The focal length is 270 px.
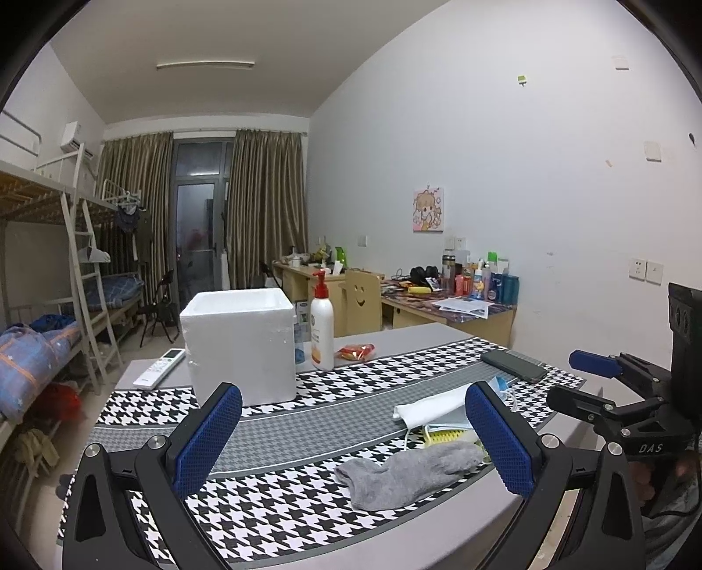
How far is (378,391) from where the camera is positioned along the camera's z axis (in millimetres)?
465

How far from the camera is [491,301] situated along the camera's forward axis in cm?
125.1

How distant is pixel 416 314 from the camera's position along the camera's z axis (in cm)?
110.4

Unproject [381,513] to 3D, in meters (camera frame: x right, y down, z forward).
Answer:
(0.028, 0.211, 0.213)

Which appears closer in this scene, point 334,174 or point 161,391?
point 161,391

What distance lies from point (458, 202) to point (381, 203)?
87.8 centimetres

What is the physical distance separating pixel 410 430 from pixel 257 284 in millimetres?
3332

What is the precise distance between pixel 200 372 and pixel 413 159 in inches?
78.85

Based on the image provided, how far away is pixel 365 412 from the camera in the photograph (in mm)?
400

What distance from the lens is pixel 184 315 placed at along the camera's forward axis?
0.331 m

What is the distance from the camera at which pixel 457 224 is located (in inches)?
60.46

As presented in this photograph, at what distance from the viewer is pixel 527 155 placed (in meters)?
1.030

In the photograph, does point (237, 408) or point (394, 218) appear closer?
point (237, 408)

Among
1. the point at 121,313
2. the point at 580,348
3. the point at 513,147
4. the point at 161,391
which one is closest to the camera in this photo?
the point at 161,391

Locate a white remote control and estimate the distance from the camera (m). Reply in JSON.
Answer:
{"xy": [160, 368], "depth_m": 0.443}

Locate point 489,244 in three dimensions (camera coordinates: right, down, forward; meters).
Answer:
(0.764, -0.340, 1.354)

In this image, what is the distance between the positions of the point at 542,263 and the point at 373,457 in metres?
1.257

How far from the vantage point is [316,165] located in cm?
343.6
